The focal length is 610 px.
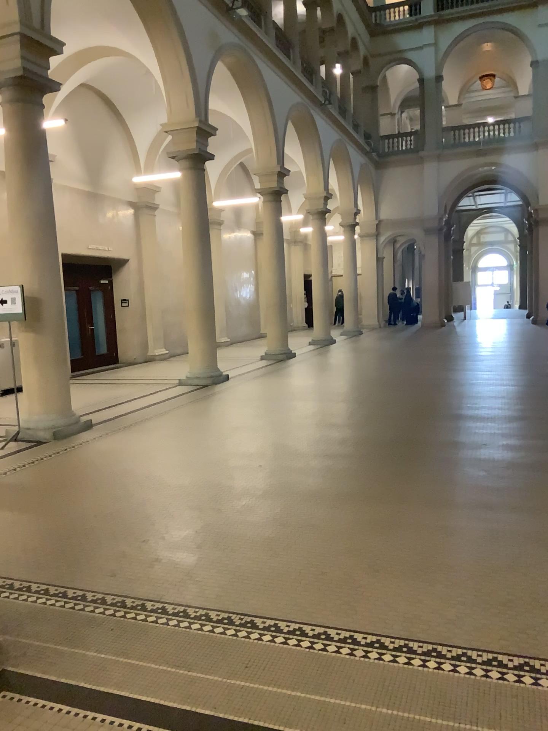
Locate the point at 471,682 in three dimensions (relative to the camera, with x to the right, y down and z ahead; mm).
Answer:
(788, 1292, 2410)

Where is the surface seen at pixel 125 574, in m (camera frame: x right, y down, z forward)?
(-0.84, 1.24, 3.47)

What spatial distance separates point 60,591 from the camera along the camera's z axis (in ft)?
10.8

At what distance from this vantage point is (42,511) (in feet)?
14.9

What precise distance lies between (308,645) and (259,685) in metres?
0.34

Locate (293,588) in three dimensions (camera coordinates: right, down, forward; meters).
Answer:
(0.11, 1.23, 3.24)

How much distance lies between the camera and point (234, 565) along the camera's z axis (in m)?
3.54

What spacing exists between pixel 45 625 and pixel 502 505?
3001mm

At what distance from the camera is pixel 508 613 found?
2891mm

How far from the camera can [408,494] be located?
15.0 feet

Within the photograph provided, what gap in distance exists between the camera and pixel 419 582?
127 inches

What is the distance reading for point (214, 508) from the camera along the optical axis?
447cm

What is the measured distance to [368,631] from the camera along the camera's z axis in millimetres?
2791

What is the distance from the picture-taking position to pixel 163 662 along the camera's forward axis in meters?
2.62
